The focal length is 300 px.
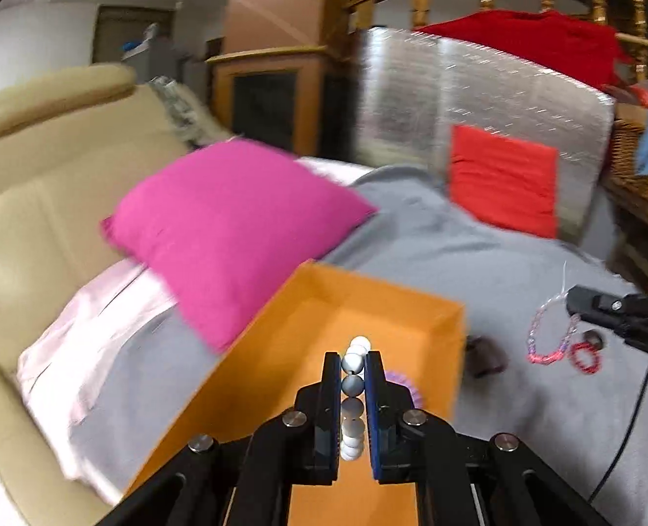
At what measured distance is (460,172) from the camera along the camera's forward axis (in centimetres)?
87.8

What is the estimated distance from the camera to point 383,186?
27.27 inches

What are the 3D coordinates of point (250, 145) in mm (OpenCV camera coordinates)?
(-150, -236, 560)

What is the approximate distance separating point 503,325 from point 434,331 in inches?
5.13

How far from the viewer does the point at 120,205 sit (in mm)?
438

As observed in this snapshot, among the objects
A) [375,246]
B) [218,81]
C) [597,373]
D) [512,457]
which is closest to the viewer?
[512,457]

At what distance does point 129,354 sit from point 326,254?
0.318 metres

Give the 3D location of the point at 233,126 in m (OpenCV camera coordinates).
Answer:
(-0.338, -0.504, 0.997)

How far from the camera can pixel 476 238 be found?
0.617 metres

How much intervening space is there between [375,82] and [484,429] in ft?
3.588

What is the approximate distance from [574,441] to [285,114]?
3.559 ft

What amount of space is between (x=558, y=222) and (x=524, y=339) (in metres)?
0.894

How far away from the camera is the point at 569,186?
831mm

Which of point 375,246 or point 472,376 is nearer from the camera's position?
point 472,376

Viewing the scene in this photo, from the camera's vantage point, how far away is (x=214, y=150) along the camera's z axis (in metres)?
0.522

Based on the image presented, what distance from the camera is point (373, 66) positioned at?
91.8 centimetres

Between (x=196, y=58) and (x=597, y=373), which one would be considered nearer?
(x=597, y=373)

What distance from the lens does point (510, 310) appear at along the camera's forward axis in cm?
40.0

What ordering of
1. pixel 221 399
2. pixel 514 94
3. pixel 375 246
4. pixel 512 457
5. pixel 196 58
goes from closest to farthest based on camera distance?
1. pixel 512 457
2. pixel 221 399
3. pixel 375 246
4. pixel 514 94
5. pixel 196 58

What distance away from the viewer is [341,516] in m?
0.175

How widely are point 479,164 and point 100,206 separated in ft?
3.433

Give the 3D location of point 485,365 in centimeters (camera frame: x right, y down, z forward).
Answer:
(19.4, 12.3, 31.1)

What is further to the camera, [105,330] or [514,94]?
[514,94]
